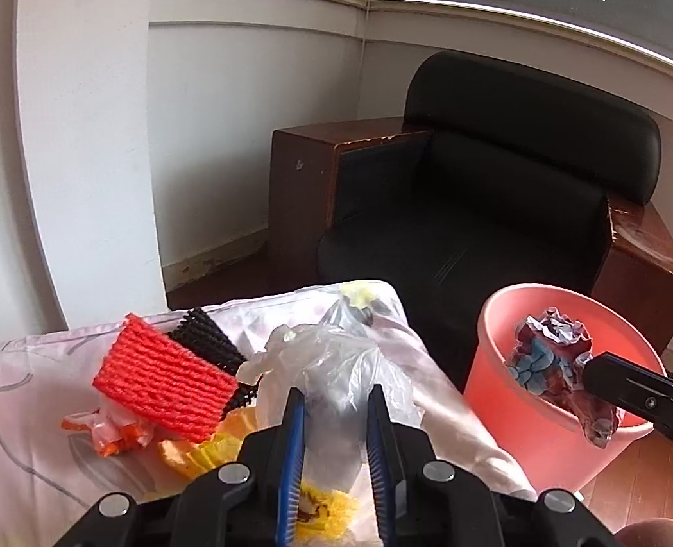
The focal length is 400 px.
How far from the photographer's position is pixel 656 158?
78.9 centimetres

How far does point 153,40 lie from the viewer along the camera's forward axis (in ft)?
2.686

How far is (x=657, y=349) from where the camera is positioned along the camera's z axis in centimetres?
50.0

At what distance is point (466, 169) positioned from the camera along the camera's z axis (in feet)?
3.450

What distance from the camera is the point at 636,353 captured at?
35.0cm

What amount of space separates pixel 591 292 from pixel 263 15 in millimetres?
1130

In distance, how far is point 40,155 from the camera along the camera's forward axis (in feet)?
1.829

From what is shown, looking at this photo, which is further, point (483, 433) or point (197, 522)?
point (483, 433)

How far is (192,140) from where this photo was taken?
42.51 inches

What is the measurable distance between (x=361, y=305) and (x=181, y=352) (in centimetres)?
19.1

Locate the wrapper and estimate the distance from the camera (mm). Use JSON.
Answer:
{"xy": [552, 365], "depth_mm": 176}

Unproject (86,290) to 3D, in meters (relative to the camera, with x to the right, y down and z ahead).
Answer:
(-0.552, 0.029, 0.751)

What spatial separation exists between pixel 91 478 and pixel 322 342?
0.216m

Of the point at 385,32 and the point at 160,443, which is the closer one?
the point at 160,443

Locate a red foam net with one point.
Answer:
(164, 378)

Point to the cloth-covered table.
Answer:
[20, 506]

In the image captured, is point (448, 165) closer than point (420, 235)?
No

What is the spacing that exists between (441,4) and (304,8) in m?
0.470

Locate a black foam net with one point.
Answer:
(209, 343)

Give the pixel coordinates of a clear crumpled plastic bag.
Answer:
(334, 372)

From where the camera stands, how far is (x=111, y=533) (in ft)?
0.177

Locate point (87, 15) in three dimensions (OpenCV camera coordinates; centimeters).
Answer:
(-44.9, -48.0, 49.9)
